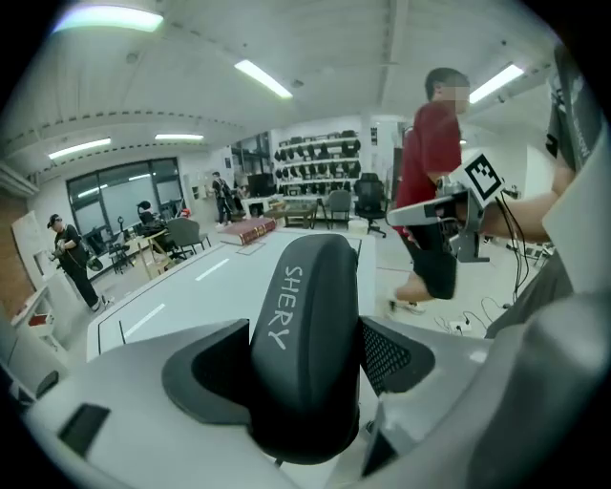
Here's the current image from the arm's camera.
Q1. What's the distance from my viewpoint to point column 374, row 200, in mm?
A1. 2499 mm

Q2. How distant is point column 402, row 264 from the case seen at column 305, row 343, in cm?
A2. 208.8 cm

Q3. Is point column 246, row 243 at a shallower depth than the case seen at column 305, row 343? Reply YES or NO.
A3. NO

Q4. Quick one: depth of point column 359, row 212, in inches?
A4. 97.0 in

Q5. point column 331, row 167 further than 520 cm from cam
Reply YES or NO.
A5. NO

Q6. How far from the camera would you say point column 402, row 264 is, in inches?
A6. 66.8 in

